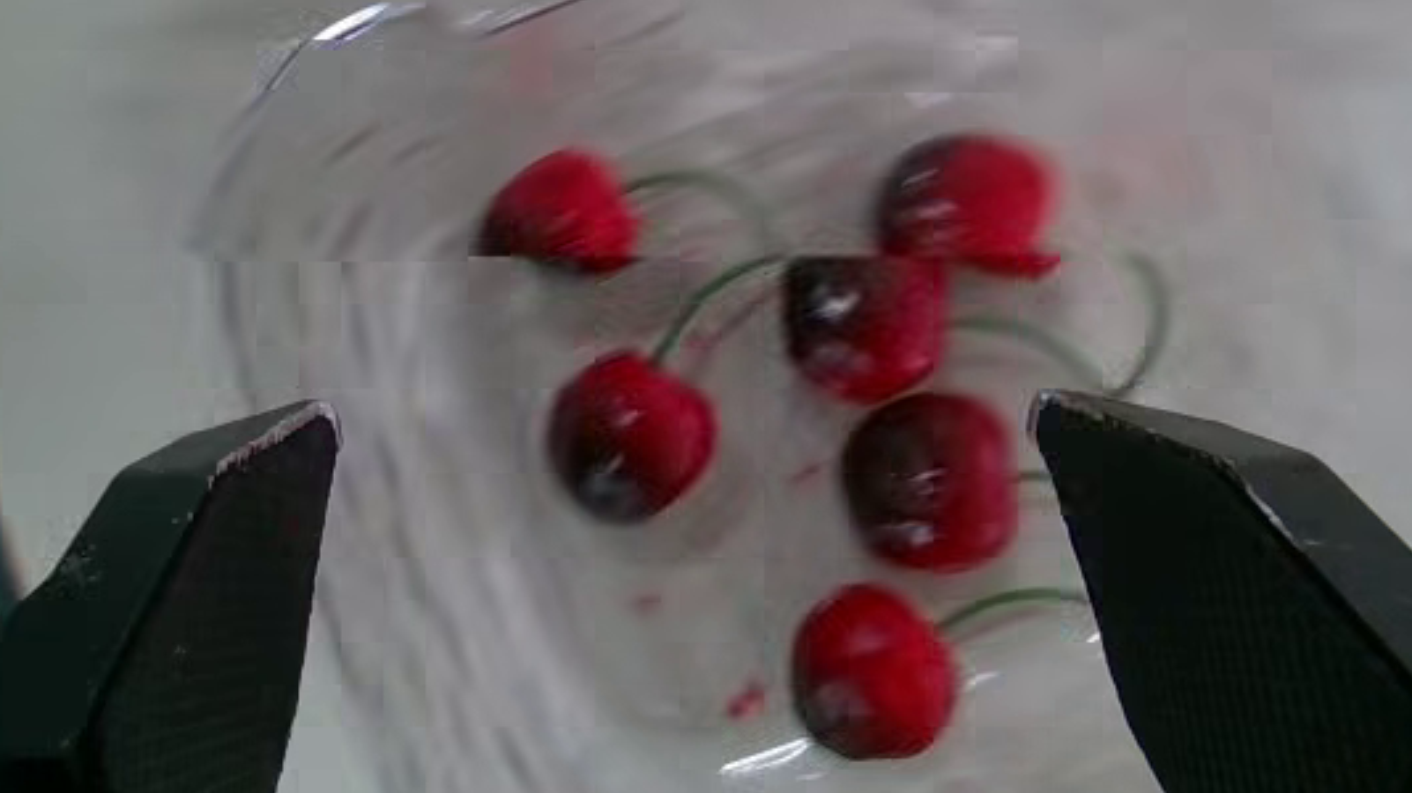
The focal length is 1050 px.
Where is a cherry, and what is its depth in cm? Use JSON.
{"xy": [926, 463], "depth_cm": 18.5}
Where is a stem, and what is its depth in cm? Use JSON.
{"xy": [728, 278], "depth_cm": 20.5}
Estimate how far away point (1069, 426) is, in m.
0.100
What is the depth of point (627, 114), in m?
0.210
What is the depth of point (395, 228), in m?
0.211
